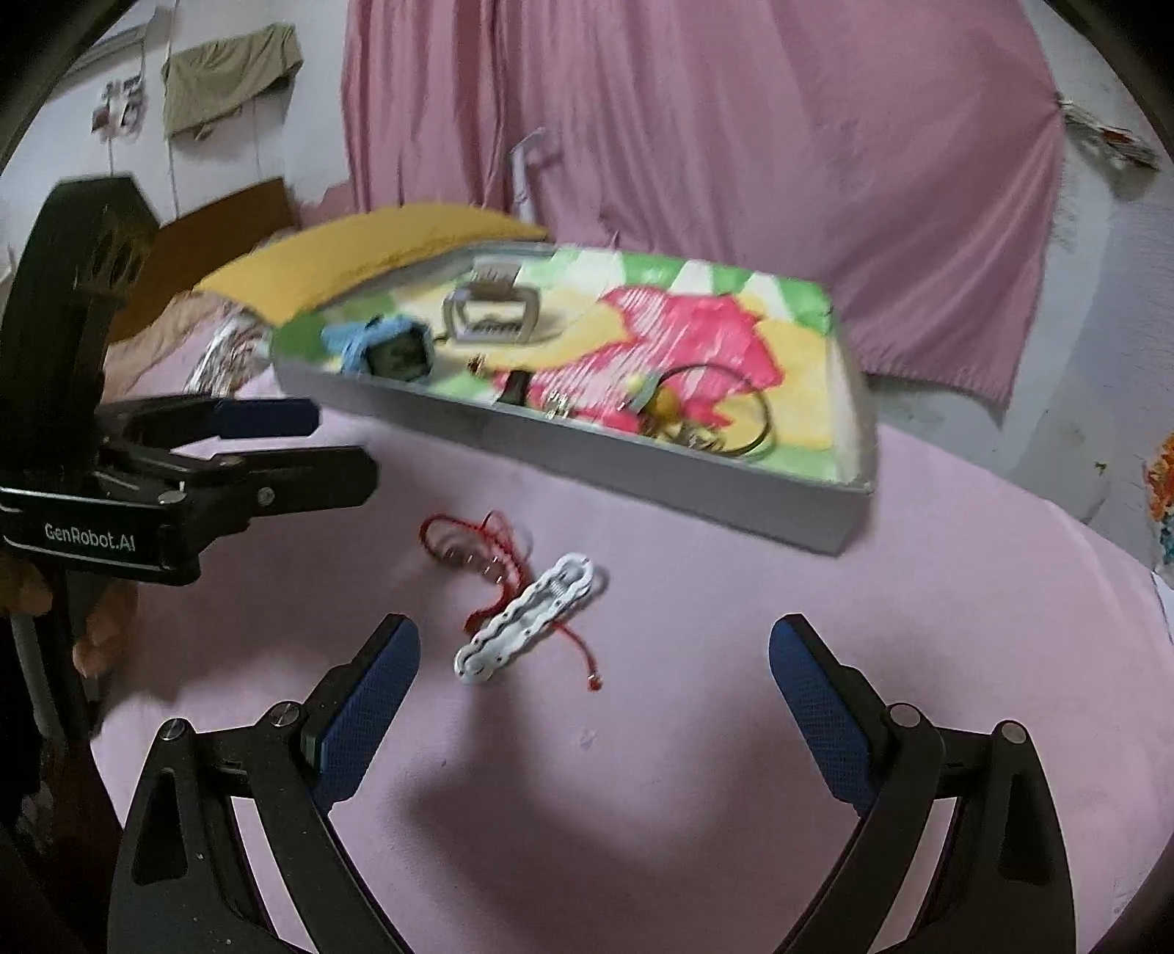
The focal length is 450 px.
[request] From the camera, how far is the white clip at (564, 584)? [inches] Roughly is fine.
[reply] 6
